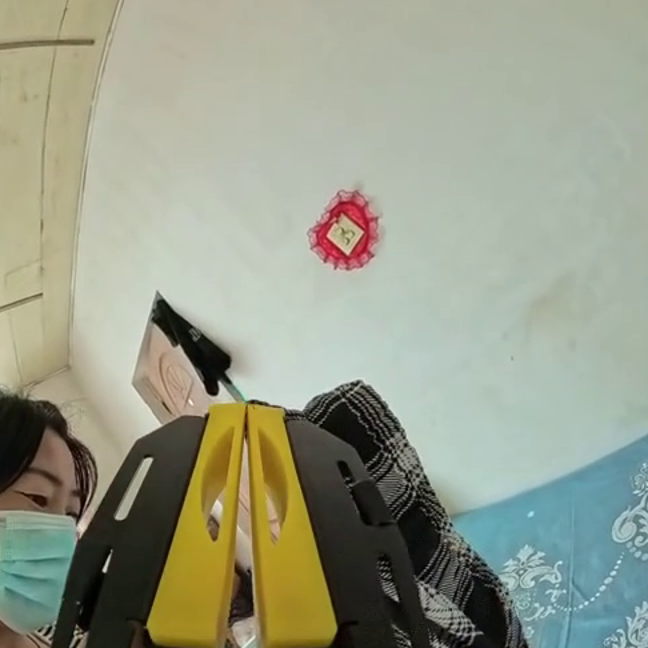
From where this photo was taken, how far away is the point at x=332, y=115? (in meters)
1.157 m
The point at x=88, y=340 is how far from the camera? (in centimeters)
281.0 cm
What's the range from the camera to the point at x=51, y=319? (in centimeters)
264.5 cm
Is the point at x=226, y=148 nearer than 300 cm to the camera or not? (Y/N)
Y
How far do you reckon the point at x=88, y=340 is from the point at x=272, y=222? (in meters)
2.341 m
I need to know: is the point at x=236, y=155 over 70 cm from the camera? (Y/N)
Y
